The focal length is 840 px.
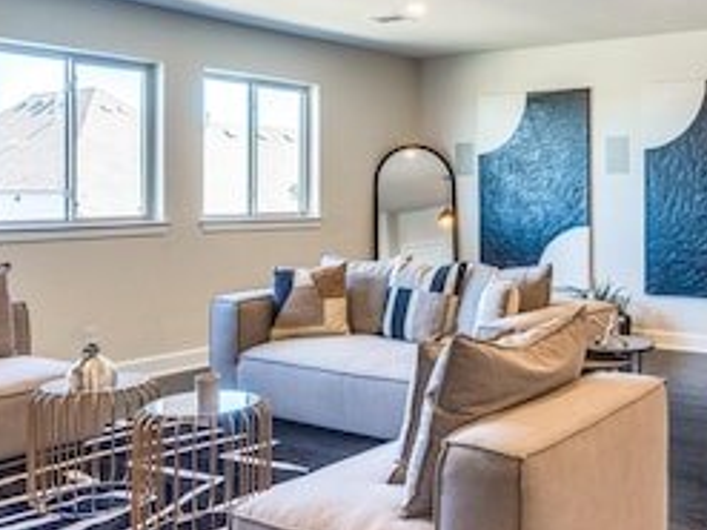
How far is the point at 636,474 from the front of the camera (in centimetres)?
240

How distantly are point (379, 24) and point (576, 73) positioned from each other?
71.5 inches

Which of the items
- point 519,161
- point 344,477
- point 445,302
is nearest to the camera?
point 344,477

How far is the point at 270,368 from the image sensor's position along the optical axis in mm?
5024

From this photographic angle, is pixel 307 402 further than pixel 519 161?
No

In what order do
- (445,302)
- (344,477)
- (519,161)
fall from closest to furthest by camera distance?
(344,477), (445,302), (519,161)

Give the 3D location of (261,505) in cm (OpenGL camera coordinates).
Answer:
(-22, -66, -255)

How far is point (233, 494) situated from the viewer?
152 inches

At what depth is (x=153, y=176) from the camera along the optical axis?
652cm

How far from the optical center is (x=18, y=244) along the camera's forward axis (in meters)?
5.87

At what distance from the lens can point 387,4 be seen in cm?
582

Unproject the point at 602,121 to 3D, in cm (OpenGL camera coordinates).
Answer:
(215, 124, -690)

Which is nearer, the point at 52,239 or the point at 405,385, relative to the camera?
the point at 405,385

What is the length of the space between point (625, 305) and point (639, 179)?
1091 millimetres

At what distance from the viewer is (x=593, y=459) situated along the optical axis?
2.17 metres

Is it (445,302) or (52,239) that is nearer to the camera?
(445,302)

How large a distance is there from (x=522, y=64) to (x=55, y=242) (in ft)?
13.1

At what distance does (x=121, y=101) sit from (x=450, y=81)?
9.95 ft

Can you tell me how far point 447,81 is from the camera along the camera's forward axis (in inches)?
317

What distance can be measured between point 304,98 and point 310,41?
50 centimetres

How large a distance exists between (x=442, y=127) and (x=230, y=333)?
3661 millimetres

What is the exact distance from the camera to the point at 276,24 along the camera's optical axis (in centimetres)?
684

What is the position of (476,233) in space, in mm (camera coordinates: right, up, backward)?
(1207, 310, -7998)
